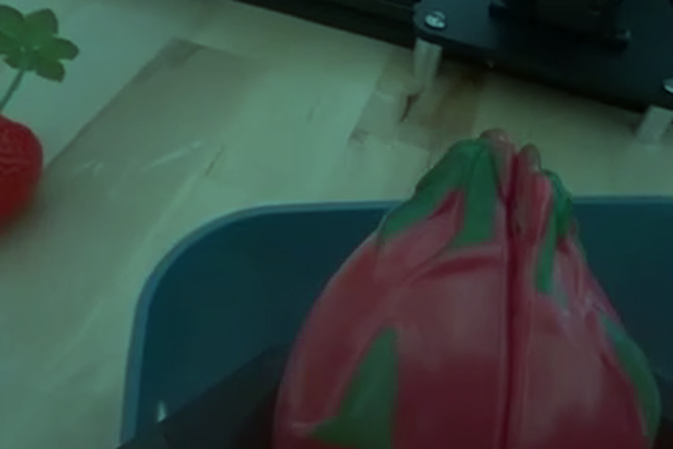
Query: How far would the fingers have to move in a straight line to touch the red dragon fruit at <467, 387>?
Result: 43 mm
